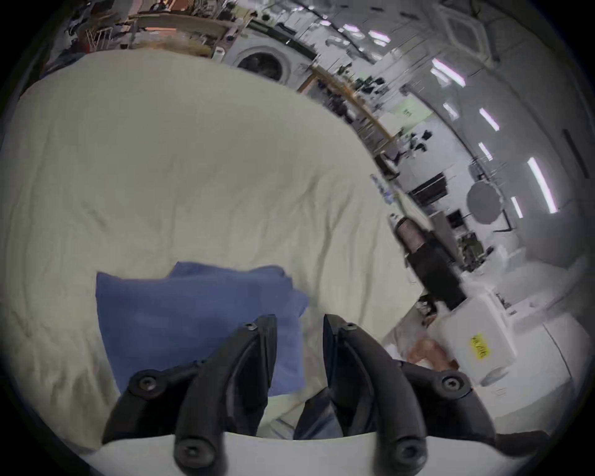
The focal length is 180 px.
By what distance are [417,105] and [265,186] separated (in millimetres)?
5696

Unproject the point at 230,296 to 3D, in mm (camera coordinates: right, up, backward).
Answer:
(-84, -72, -201)

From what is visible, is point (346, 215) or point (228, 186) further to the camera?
point (346, 215)

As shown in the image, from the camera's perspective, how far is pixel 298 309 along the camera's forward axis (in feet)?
0.836

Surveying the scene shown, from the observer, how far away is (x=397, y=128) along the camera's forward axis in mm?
1865

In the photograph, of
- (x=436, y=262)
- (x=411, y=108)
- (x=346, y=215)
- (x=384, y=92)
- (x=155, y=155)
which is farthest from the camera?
(x=384, y=92)

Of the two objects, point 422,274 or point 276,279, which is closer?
point 422,274

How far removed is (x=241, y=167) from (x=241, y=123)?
6.29 inches

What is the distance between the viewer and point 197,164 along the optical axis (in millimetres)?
244

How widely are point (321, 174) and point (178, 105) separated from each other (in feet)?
1.334

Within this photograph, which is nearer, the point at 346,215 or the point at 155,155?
the point at 155,155

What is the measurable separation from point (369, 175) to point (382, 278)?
0.540 meters

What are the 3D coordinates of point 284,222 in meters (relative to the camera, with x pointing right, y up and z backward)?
(-0.024, 0.030, -0.316)

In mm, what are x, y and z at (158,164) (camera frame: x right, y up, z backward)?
(-212, 113, -198)

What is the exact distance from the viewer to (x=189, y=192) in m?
0.221

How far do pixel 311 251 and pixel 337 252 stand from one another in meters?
0.074

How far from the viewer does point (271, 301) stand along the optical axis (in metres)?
0.230

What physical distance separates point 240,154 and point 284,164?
0.111m

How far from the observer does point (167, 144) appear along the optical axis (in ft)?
0.710

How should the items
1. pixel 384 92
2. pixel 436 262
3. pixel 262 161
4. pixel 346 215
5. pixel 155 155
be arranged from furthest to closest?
pixel 384 92 → pixel 346 215 → pixel 262 161 → pixel 155 155 → pixel 436 262

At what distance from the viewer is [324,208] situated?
410mm

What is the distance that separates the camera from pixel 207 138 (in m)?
0.276

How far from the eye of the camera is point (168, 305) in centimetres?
15.2
